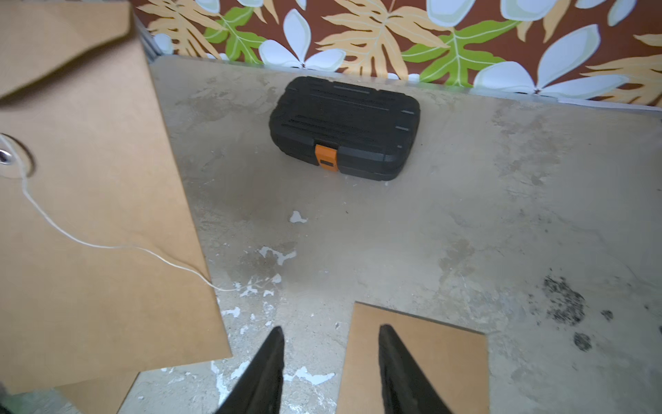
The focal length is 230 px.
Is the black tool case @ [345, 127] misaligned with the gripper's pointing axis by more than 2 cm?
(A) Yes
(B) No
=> (A)
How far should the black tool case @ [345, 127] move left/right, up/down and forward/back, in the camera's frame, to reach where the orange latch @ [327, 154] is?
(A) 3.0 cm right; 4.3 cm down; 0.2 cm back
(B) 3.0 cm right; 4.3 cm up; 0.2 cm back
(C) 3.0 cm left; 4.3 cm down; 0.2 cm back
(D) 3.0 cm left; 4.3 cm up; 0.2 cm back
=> (C)
